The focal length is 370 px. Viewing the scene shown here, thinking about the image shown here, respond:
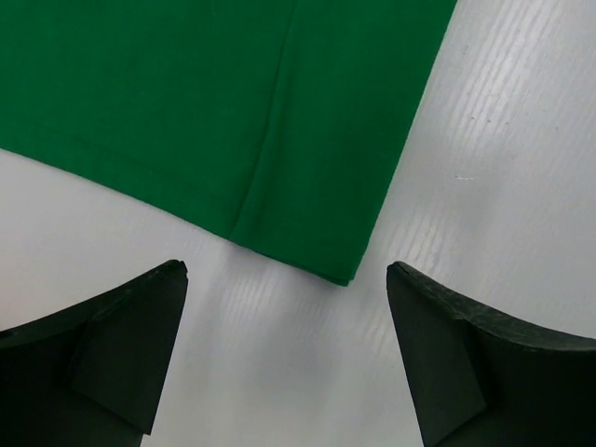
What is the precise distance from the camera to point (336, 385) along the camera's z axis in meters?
0.21

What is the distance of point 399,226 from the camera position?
0.652 ft

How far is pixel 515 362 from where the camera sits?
62 millimetres

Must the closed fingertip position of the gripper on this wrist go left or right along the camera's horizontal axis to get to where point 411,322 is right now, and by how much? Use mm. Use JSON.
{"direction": "right", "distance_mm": 42}

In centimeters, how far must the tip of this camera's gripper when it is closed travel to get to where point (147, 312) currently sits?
5.6

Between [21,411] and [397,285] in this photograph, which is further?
[397,285]

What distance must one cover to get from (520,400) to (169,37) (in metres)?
0.21

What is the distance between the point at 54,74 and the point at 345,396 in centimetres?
24.4

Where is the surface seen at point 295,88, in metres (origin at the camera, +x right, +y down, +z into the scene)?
(-0.003, -0.073, 0.189)

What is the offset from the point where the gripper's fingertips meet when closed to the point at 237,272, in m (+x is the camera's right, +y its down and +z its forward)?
(-0.031, 0.009, 0.059)

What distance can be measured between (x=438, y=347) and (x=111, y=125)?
195 millimetres

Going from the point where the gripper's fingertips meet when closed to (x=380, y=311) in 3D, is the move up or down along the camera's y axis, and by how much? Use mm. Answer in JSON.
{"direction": "down", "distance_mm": 31}

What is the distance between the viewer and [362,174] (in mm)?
194

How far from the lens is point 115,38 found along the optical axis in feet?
0.63

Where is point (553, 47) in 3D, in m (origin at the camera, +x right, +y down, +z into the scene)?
(0.127, -0.091, 0.181)

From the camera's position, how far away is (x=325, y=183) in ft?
0.64

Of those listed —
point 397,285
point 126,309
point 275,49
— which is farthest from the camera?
point 275,49

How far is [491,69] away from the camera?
0.18 m

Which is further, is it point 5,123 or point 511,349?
point 5,123

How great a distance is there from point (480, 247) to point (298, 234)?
0.10m

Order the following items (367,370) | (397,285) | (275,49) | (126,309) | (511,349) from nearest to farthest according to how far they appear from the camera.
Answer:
(511,349), (126,309), (397,285), (275,49), (367,370)

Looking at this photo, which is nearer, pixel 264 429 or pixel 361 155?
pixel 361 155

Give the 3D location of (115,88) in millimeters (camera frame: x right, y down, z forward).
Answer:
(-100, -76, 195)

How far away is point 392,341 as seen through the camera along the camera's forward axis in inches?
8.20

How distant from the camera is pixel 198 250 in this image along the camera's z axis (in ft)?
0.68

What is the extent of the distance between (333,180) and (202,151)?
7.3 centimetres

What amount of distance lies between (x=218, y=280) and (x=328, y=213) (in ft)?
0.24
